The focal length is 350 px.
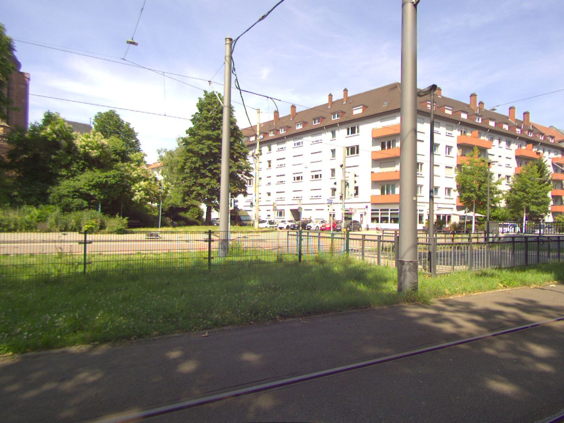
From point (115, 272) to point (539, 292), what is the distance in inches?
354

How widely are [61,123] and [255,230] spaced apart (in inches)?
734

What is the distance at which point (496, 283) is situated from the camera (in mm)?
7551

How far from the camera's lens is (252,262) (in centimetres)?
947

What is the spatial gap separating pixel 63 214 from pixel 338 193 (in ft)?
80.4

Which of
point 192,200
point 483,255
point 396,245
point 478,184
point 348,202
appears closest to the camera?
point 396,245

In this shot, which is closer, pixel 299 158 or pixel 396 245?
pixel 396 245

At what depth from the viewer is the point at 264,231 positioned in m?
33.2

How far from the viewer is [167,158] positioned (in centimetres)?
5157

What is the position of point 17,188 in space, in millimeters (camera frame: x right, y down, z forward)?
(-22521, -1888, 29487)

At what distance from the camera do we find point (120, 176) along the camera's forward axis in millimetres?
30065

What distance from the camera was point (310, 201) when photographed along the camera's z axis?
56196mm

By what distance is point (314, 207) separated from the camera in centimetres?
5571

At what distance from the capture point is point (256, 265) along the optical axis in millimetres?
9127

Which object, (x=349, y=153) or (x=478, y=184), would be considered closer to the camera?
(x=478, y=184)

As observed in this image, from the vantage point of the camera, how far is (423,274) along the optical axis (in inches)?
326

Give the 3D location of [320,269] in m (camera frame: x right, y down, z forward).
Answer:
(0.93, 1.35, 8.47)

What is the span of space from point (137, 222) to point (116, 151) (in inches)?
261

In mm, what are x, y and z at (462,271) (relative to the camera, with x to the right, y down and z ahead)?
(4357, 1388, 8390)

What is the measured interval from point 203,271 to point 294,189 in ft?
169

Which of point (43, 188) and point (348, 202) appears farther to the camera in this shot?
point (348, 202)

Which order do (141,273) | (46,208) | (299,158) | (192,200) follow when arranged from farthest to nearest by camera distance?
(299,158) → (192,200) → (46,208) → (141,273)

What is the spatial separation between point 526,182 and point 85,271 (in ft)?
157
